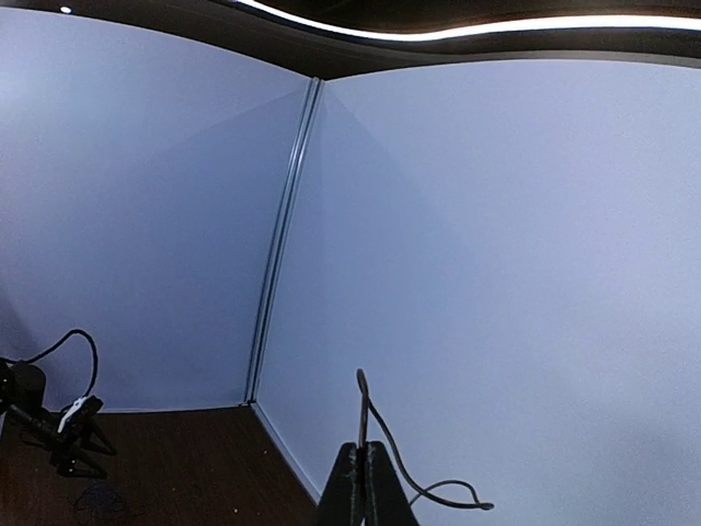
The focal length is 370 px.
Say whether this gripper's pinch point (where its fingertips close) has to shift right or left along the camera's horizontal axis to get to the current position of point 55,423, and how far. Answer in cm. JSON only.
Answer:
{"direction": "left", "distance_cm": 50.0}

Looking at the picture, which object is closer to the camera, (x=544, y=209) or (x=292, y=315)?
(x=544, y=209)

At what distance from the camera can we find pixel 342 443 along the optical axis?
0.708 metres

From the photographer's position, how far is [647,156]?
0.313 meters

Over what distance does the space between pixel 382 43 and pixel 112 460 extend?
11.135 feet

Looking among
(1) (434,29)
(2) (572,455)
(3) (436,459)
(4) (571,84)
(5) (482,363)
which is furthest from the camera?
(1) (434,29)

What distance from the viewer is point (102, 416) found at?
29.05 inches

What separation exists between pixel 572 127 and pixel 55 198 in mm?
956

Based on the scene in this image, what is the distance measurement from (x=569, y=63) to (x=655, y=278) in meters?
0.292

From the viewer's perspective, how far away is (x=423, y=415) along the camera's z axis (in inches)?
21.83

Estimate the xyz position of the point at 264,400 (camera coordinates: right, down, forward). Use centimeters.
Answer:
(-26.5, 40.5, 100.5)

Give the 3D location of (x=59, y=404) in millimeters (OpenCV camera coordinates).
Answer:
(-777, 378, 707)

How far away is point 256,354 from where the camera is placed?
3.383 ft

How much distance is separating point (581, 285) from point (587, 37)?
2.357 metres

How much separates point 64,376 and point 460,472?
3.051 ft

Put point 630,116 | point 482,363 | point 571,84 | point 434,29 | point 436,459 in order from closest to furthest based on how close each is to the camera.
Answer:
point 630,116, point 571,84, point 482,363, point 436,459, point 434,29

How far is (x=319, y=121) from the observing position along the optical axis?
88.7 centimetres

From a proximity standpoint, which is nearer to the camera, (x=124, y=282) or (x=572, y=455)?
(x=572, y=455)

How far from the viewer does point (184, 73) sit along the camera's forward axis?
0.710 meters

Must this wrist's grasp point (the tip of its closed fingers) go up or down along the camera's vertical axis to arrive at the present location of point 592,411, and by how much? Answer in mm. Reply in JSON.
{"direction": "down", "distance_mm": 121}

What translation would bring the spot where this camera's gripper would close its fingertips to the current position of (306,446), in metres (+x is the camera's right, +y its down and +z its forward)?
(-0.122, 0.393, 0.723)

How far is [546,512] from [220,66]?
104.1 cm

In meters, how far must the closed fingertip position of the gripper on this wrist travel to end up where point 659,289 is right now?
0.384

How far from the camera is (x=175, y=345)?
0.890 metres

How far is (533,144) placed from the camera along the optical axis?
0.435 metres

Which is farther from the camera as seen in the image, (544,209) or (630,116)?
(544,209)

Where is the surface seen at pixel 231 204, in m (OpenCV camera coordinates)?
(-0.307, -0.139, 0.879)
